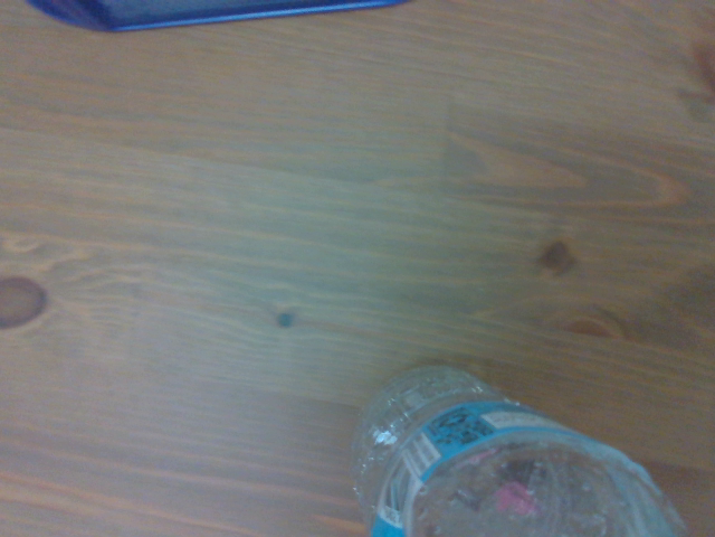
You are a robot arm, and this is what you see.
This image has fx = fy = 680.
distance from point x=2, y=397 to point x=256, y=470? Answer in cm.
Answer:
about 10.5 centimetres
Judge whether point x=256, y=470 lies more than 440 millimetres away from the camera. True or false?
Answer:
false
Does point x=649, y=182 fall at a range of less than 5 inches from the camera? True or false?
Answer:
false
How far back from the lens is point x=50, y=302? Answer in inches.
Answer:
about 10.7 inches
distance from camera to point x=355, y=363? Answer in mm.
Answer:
about 269 millimetres
